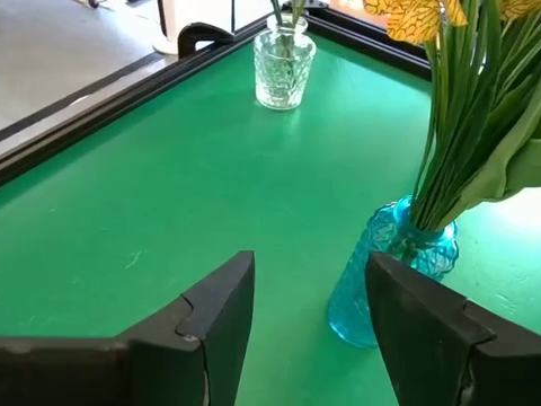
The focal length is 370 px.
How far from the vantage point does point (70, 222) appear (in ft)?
1.128

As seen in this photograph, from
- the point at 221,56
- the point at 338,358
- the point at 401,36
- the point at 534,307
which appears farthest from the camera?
the point at 221,56

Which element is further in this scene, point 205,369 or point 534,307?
point 534,307

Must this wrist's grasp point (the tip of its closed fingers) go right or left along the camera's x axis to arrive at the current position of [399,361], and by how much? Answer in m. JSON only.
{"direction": "right", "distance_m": 0.019}

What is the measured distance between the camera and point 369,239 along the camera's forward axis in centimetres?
23.3

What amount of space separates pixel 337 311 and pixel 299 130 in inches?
9.90

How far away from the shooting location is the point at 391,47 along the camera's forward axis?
1.967 ft

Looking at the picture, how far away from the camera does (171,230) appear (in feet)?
1.147

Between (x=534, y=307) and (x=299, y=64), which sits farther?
(x=299, y=64)

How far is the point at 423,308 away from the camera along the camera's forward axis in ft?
0.230

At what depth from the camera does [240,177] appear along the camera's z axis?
0.403m

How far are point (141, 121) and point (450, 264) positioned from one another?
376 millimetres

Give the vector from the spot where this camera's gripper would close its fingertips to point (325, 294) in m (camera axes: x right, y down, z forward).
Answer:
(0.039, 0.061, 0.212)

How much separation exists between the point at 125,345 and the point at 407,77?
0.625 m

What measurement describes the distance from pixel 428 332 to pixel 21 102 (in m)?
2.245

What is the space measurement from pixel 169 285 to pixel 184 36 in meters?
0.392

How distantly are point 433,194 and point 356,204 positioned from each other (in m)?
0.217

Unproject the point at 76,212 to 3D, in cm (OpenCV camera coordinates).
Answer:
(-18.9, 0.9, 35.2)

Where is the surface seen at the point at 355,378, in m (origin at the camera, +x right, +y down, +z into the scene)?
(0.065, 0.135, 0.278)

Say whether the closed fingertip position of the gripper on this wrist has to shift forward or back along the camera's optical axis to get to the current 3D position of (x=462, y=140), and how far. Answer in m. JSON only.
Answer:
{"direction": "forward", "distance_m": 0.041}

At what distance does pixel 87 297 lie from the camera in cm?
30.0

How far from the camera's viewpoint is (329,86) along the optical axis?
53.9cm

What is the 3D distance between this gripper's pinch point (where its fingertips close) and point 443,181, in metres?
0.095

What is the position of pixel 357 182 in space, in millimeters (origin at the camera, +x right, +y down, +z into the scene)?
(99, -24, 416)

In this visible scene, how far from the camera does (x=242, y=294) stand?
0.088 m

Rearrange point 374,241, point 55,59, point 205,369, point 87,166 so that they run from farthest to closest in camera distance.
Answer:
point 55,59
point 87,166
point 374,241
point 205,369
